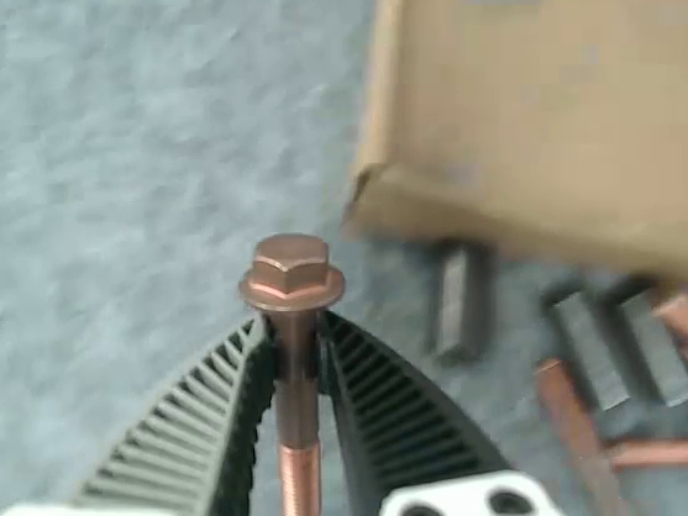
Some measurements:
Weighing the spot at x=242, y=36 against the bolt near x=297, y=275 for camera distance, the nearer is the bolt near x=297, y=275.
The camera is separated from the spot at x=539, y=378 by 6.9 in.
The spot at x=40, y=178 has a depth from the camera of 7.0 in.
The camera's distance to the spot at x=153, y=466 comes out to 3.2 in.
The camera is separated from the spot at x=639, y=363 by 6.7 in.
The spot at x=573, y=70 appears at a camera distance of 7.9 in.
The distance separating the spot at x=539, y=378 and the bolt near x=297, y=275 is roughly 4.0 in.
